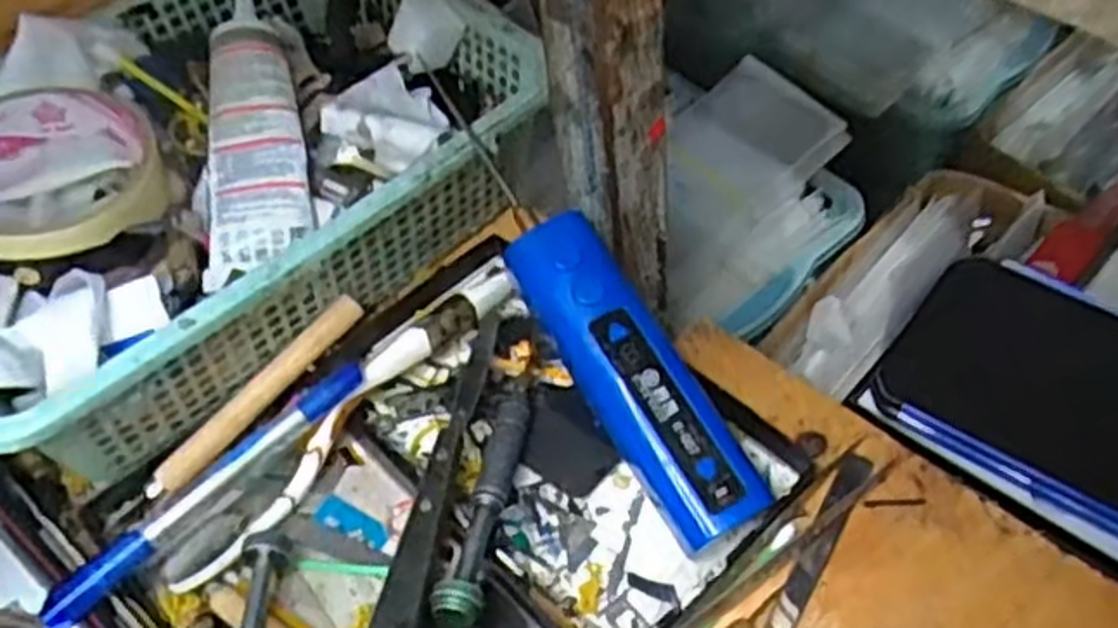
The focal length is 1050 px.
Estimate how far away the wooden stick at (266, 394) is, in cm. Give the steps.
Opposite edges: (149, 497), (358, 301)
Actual size ≈ 11.4 cm
Size in the image = sqrt((358 - 149)^2 + (497 - 301)^2) = 287 px
Depth = focal length * actual size / size in the image = 1050 * 11.4 / 287 = 41.7 cm
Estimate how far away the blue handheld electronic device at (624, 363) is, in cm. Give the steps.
Opposite edges: (533, 228), (734, 531)
Actual size ≈ 13.0 cm
Size in the image = sqrt((734 - 533)^2 + (531 - 228)^2) = 364 px
Depth = focal length * actual size / size in the image = 1050 * 13.0 / 364 = 37.5 cm
